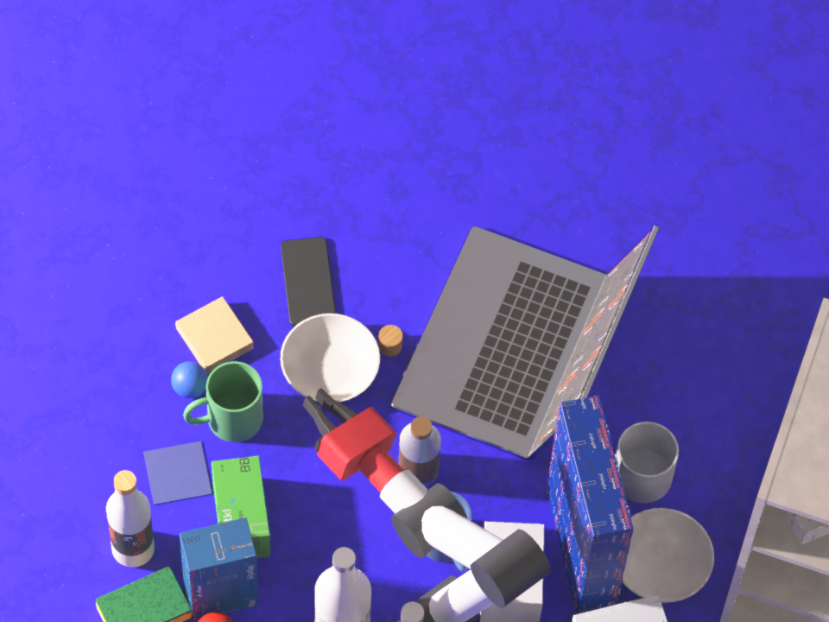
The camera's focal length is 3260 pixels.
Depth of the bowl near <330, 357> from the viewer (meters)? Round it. 4.8 m
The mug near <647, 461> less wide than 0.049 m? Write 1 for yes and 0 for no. 0
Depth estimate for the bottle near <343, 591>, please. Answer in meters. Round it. 4.3 m
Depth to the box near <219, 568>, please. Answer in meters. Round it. 4.4 m
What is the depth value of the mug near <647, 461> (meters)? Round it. 4.7 m
